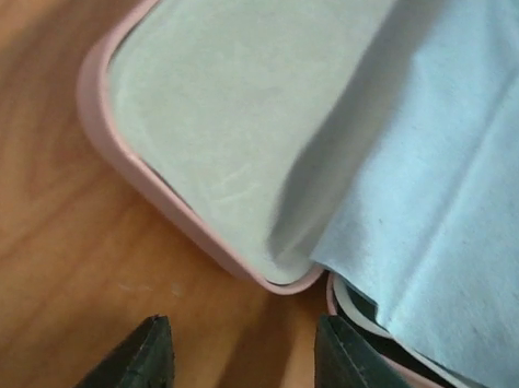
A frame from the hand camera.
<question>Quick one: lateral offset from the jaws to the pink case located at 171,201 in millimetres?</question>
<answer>left: 17</answer>
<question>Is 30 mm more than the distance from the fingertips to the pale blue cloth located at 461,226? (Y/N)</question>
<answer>N.</answer>
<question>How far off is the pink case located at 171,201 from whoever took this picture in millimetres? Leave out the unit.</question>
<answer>100</answer>
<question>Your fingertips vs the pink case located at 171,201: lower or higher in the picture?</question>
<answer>Lower.</answer>
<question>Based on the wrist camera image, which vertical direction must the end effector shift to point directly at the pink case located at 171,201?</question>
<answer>up</answer>
